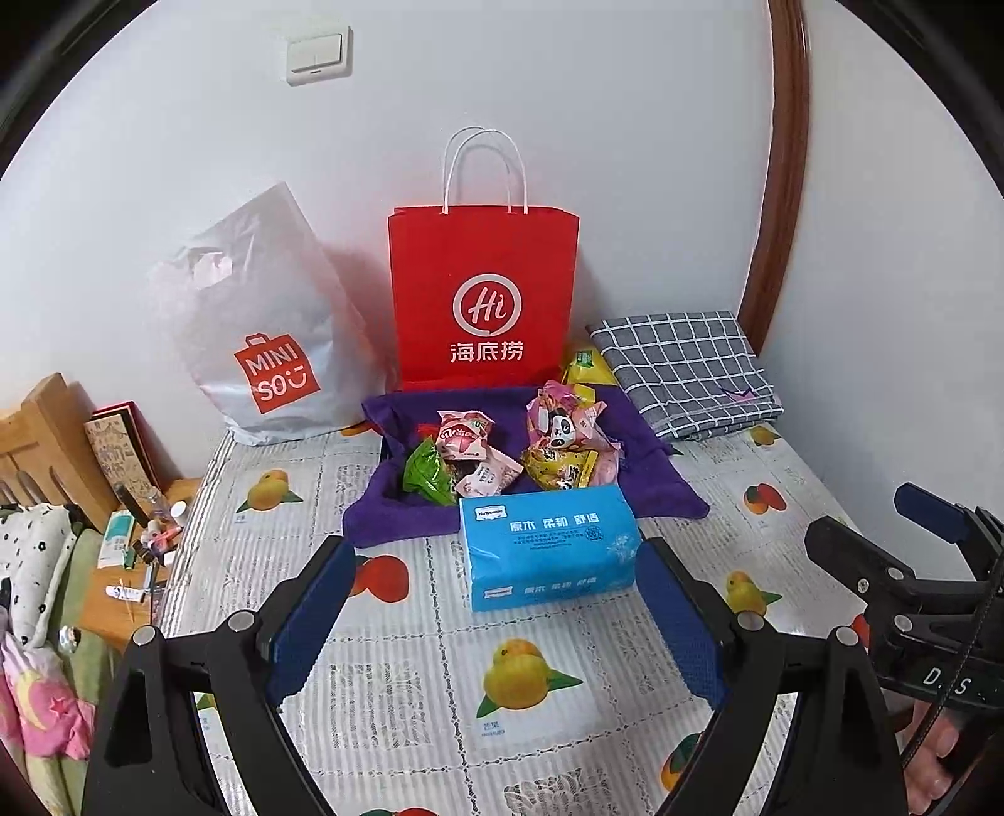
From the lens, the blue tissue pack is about 0.301 m away.
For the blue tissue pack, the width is 0.099 m.
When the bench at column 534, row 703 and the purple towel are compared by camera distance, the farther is the purple towel.
